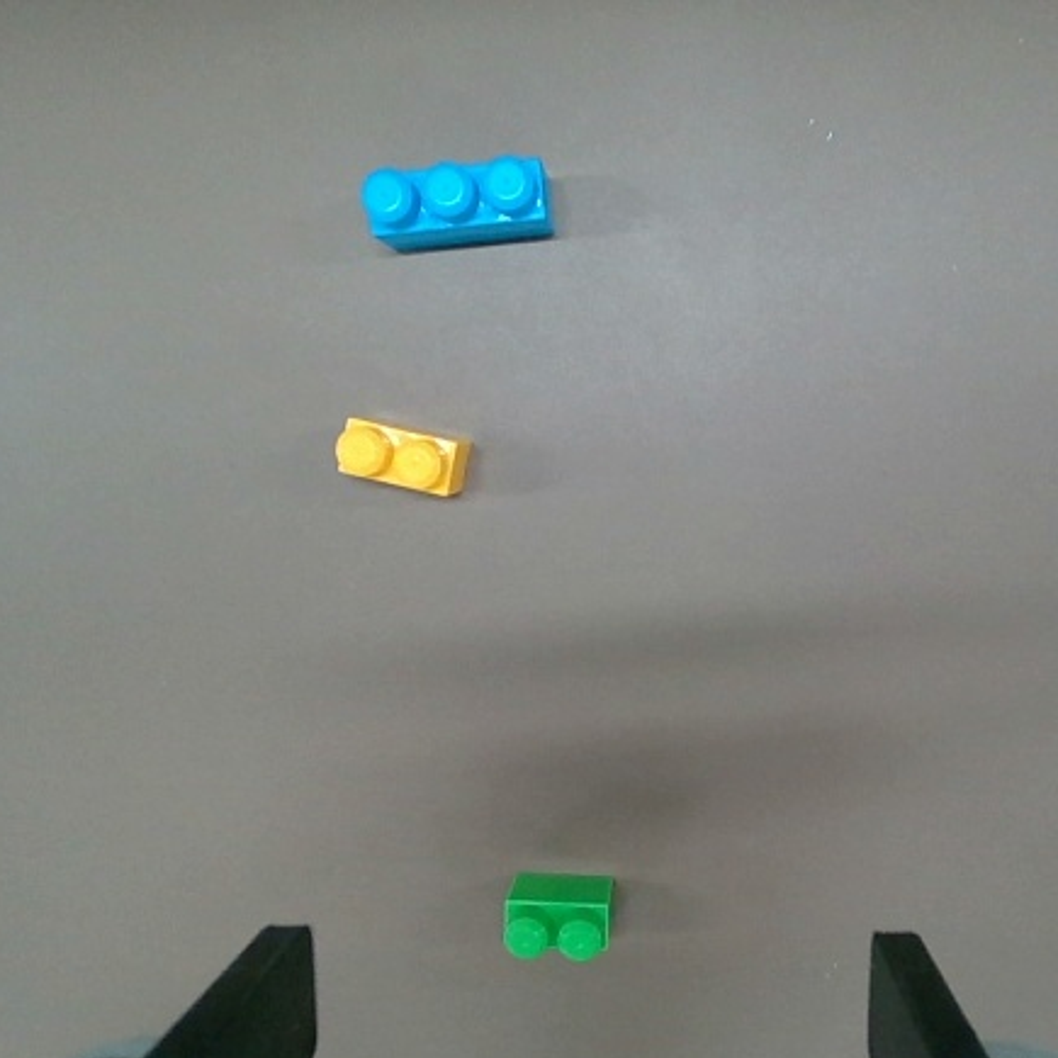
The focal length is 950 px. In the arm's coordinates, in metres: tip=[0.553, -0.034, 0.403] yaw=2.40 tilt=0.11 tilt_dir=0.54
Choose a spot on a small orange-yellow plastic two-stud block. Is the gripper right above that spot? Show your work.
Small orange-yellow plastic two-stud block: at (375, 451)
Going straight down, the gripper lands at: (661, 564)
Gap right in the image ≈ -0.151 m
Gap up in the image ≈ 0.072 m
Image right, in the arm's axes = (cos(yaw), sin(yaw)) = (cos(2.40), sin(2.40)) = (-0.737, 0.675)
Image up, in the arm's axes = (-sin(yaw), cos(yaw)) = (-0.675, -0.737)
Move = gap right × image right + gap up × image up = -0.151 × (-0.737, 0.675) + 0.072 × (-0.675, -0.737) = (0.063, -0.155) m
Target = tip + move = (0.553, -0.034) + (0.063, -0.155) = (0.616, -0.189) m
Length of the move = √(0.063² + (-0.155)²) = 0.167 m
Lined up (within 0.02 m)? 0.167 ≥ 0.02, so no
